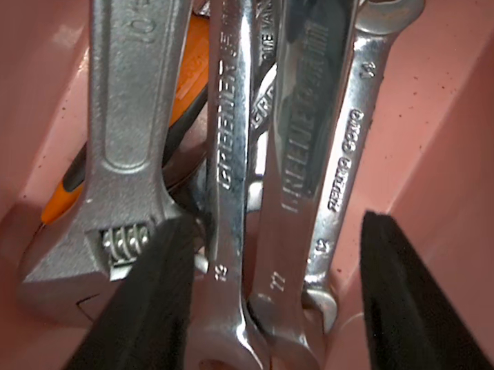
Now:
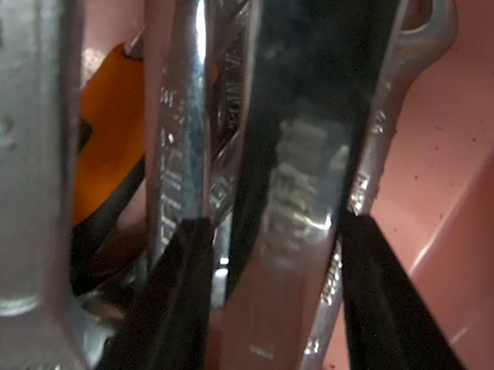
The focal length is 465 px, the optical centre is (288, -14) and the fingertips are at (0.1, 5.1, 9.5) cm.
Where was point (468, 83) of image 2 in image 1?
[436, 43]
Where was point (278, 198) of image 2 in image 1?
[299, 76]
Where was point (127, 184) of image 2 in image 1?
[193, 107]
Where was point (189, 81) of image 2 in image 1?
[239, 27]
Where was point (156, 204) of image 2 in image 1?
[215, 119]
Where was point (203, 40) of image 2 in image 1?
[248, 0]
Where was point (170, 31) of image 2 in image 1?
out of view
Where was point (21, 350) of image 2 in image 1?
[127, 207]
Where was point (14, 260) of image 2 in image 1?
[137, 128]
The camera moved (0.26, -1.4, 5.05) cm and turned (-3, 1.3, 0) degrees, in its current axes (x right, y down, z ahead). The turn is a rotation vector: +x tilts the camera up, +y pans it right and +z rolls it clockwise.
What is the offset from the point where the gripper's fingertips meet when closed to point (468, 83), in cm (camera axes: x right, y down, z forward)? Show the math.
Same point in image 1: (436, 43)
Lens distortion: small
Corrected for the turn = (436, 43) rotated by (3, -1.3, 0) degrees = (424, 18)
Disparity in y = 18 - 83 = -65 px
Pixels from centre = 18 - (-14) = 32 px
Depth = (focal length * move down - pixels from centre * move ahead) / disparity = (465 * (-1.4) - 32 * 5.05) / (-65) = (-651 - 161.6) / (-65) = -812.6 / (-65) = 12.5 cm
Right of the camera ≈ 4.8 cm
Down from the camera ≈ 2.4 cm
Offset = (right, down, depth) - fingertips = (4.8, 2.4, 12.5) - (0.1, 5.1, 9.5) = (4.7, -2.7, 3.0) cm
Between the fingers? no
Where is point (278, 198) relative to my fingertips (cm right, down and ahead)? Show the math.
Same point in image 1: (299, 76)
Lens distortion: small
Corrected for the turn = (299, 76) rotated by (3, -1.3, 0) degrees = (288, 51)
Disparity in y = 51 - 198 = -147 px
Pixels from centre = 51 - (-14) = 65 px
Depth = (focal length * move down - pixels from centre * move ahead) / disparity = (465 * (-1.4) - 65 * 5.05) / (-147) = (-651 - 328.25) / (-147) = -979.25 / (-147) = 6.7 cm
Right of the camera ≈ -0.1 cm
Down from the camera ≈ 2.8 cm
Offset = (right, down, depth) - fingertips = (-0.1, 2.8, 6.7) - (0.1, 5.1, 9.5) = (-0.2, -2.3, -2.8) cm
Between the fingers? no
